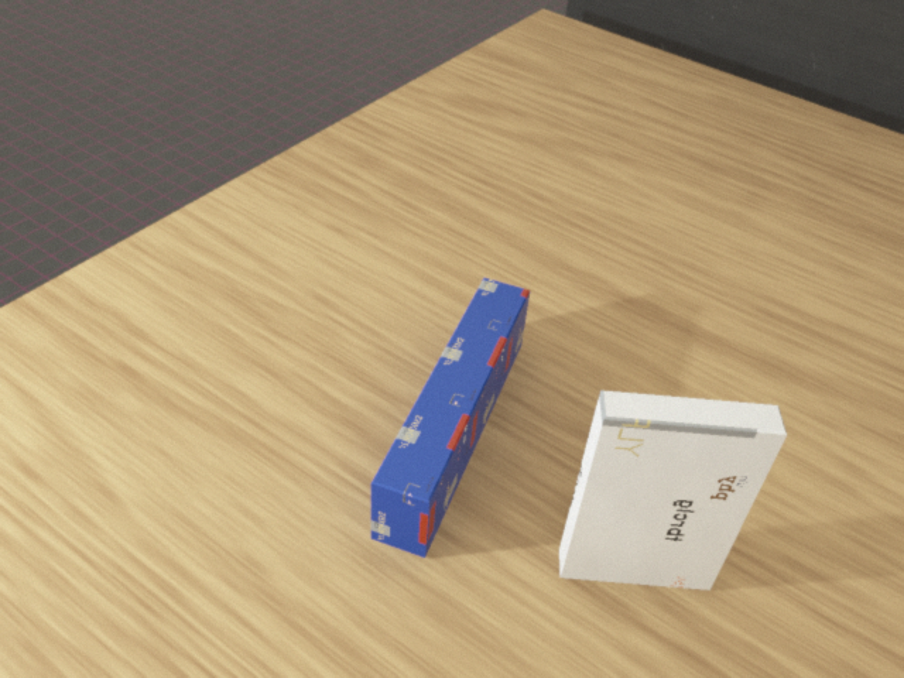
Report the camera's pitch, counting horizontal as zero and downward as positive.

roughly 43 degrees

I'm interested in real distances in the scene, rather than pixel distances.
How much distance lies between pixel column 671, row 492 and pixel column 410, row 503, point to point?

roughly 98 mm

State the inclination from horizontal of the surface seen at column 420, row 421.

roughly 0 degrees

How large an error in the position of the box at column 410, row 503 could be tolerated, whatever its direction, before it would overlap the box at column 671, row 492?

roughly 50 mm

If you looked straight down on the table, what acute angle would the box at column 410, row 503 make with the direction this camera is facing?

roughly 17 degrees

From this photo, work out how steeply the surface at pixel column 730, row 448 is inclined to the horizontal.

roughly 90 degrees

